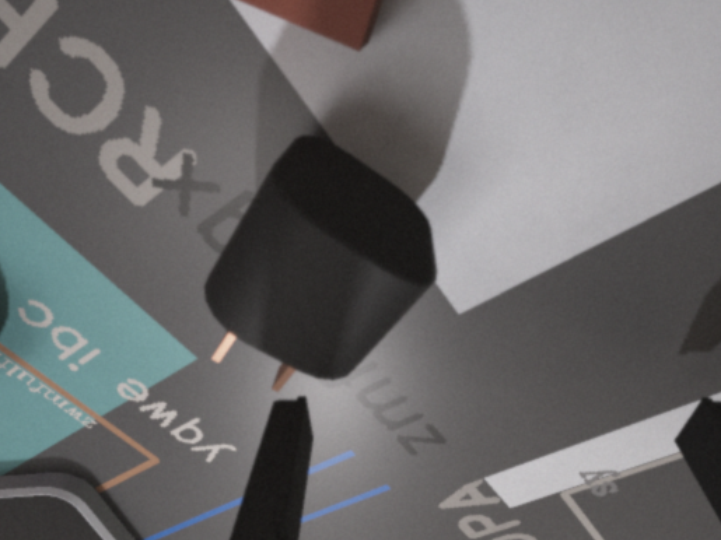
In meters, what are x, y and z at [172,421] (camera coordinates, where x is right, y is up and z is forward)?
(-0.056, -0.045, 0.134)

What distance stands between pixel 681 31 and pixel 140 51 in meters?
0.095

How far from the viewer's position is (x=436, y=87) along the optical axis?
82 mm

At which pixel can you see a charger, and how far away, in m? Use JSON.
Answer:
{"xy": [321, 263], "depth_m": 0.061}

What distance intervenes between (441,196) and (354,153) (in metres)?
0.020

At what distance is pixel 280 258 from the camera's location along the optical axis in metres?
0.061

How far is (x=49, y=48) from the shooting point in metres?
0.084

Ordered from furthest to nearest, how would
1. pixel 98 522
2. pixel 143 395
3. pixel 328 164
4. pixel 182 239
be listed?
1. pixel 98 522
2. pixel 143 395
3. pixel 182 239
4. pixel 328 164

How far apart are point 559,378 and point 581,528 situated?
7.0 cm

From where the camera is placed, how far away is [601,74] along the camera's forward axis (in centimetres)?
7.8

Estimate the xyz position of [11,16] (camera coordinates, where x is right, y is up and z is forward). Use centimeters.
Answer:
(-6.2, 4.5, 8.2)

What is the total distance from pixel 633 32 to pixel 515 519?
0.470 ft

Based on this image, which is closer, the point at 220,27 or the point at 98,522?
the point at 220,27

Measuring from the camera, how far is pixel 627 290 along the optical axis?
9.9 centimetres

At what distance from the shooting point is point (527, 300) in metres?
0.103

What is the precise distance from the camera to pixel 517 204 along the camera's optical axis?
9.2cm

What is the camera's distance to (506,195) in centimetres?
9.1

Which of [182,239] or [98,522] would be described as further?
[98,522]
